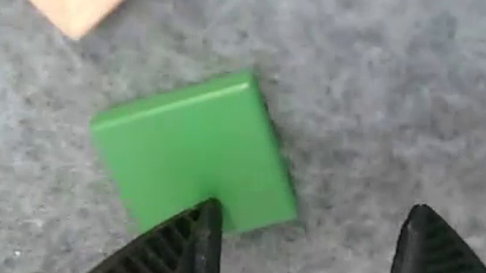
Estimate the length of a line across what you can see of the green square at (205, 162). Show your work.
Real span ≈ 3.8 cm
Opposite edges: (118, 188), (277, 141)
Span in pixels = √((277 - 118)² + (188 - 141)²) = 166 px
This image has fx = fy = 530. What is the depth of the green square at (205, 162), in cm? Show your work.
Distance from the camera = focal length · real span / span in pixels = 530 · 3.8 / 166 = 12.1 cm
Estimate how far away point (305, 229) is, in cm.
13.0
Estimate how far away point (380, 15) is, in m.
0.106
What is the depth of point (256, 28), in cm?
10.8
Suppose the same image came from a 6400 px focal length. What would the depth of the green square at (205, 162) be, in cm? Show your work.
Distance from the camera = focal length · real span / span in pixels = 6400 · 3.8 / 166 = 146.5 cm
